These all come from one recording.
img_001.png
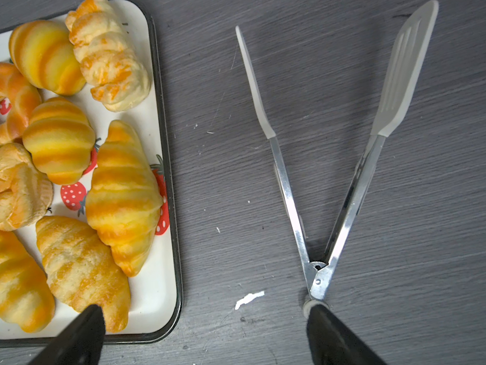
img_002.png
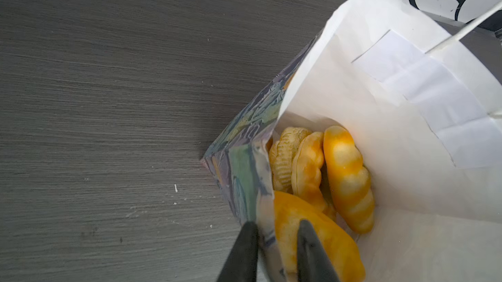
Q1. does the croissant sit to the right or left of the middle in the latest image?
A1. right

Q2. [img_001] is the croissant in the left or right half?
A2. left

